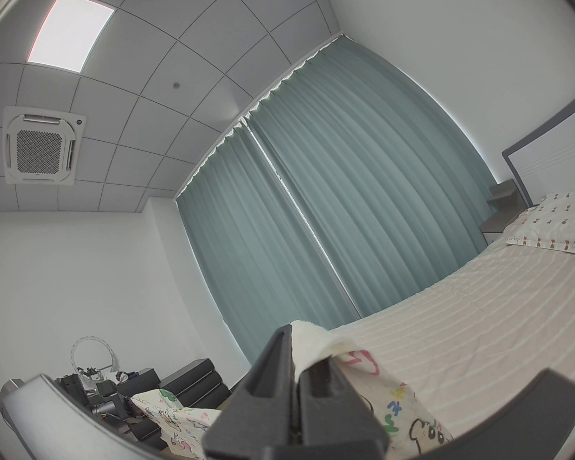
Query: closer one? pixel (155, 316) / pixel (163, 237)
Format: JSON
Result: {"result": "pixel (155, 316)"}
Query: From this vantage point, how far off is pixel (223, 127)? Use meters. Roughly is fine. Format: JSON
Result: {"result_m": 2.1}
Query: What is the distance between the camera and pixel (444, 184)? Use meters. Roughly is fine. Format: JSON
Result: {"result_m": 1.2}
Query: How far into the scene is pixel (127, 176), counting from the camera? Use meters. Roughly is fine. Format: JSON
Result: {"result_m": 1.8}
Query: What's the depth of pixel (243, 240) in this frame? Use meters. Roughly is fine. Format: JSON
Result: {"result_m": 2.1}
Query: How far does the camera sit from pixel (151, 147)? Use meters. Roughly is fine. Format: JSON
Result: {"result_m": 1.7}
